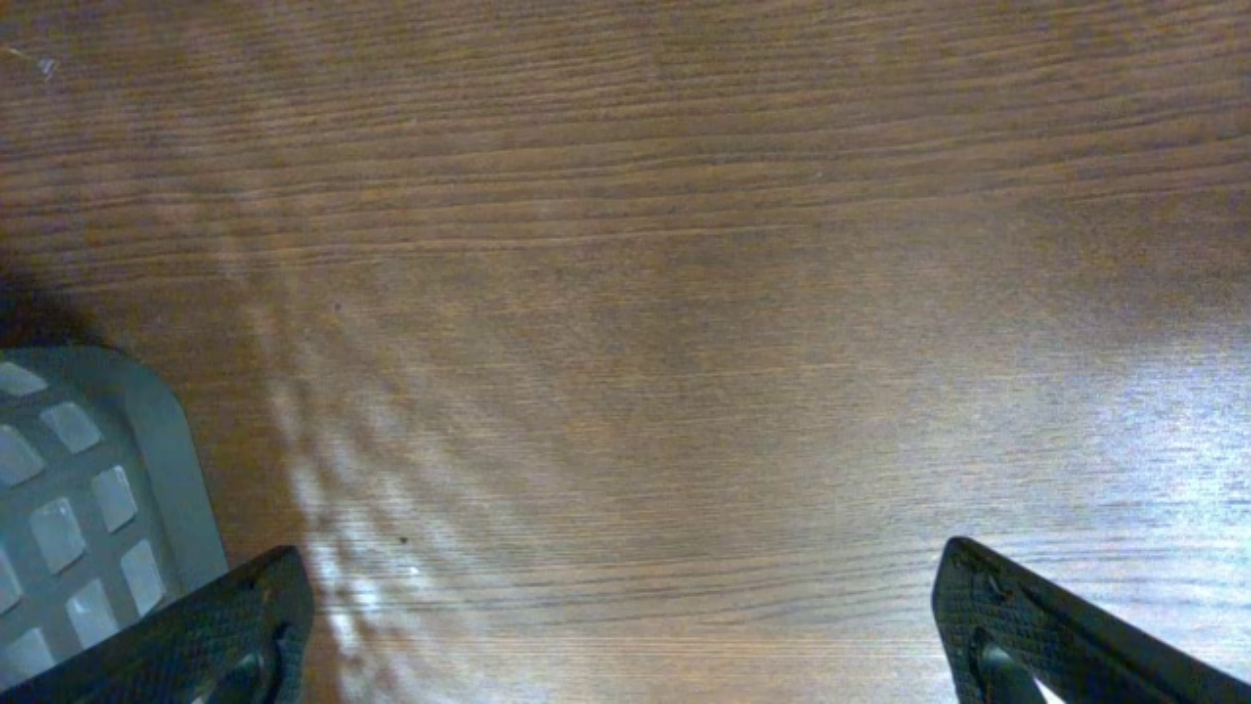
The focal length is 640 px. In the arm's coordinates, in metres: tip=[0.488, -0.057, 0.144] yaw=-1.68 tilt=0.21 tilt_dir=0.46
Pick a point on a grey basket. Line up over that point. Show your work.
Grey basket: at (110, 540)
Where the gripper would land: (671, 333)
Offset right in the image ≈ -0.193 m
Offset up in the image ≈ -0.068 m
Image right, in the arm's axes = (cos(yaw), sin(yaw)) = (cos(-1.68), sin(-1.68)) = (-0.109, -0.994)
Image up, in the arm's axes = (-sin(yaw), cos(yaw)) = (0.994, -0.109)
Move = offset right · image right + offset up · image up = -0.193 · (-0.109, -0.994) + (-0.068) · (0.994, -0.109) = (-0.047, 0.199) m
New position = tip + move = (0.488, -0.057) + (-0.047, 0.199) = (0.441, 0.142) m
Distance to move = √((-0.047)² + 0.199²) = 0.204 m
Lined up already (within 0.02 m)? 0.204 ≥ 0.02, so no
